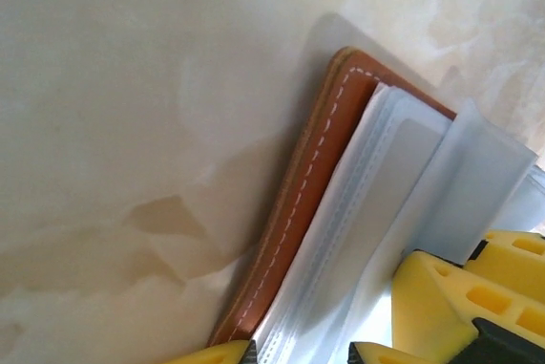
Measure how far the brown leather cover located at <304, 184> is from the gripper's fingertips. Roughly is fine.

2 in away.

